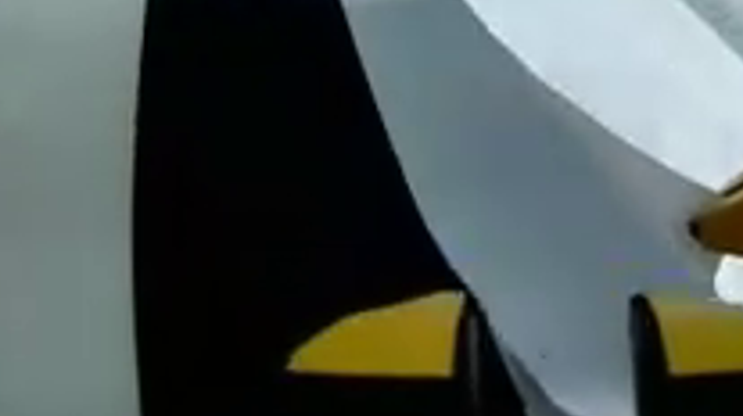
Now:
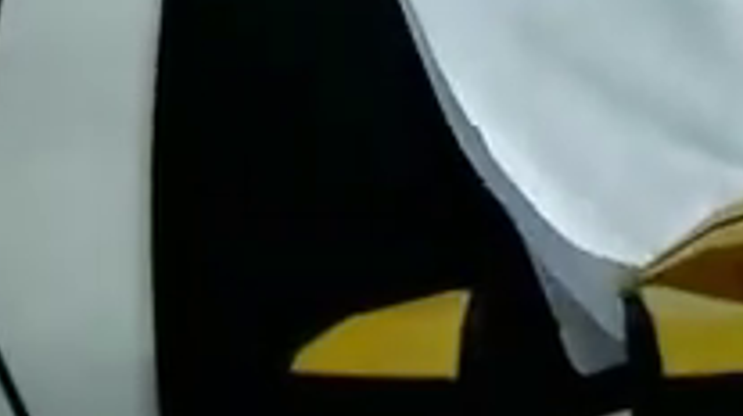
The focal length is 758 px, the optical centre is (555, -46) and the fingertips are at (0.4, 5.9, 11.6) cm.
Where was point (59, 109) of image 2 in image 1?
[41, 201]
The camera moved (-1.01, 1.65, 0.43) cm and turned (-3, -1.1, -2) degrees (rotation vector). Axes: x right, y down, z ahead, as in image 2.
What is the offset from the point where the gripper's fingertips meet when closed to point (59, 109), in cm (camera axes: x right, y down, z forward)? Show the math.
In image 1: (41, 201)
Lens distortion: too large to triangulate
Depth by eye ~ 24.3 cm
Right of the camera ~ -19.2 cm
Down from the camera ~ 6.0 cm
Offset = (right, down, depth) - fingertips = (-19.2, 6.0, 24.3) - (0.4, 5.9, 11.6) = (-19.6, 0.1, 12.7) cm
If I closed now, would that point be between the fingertips? no
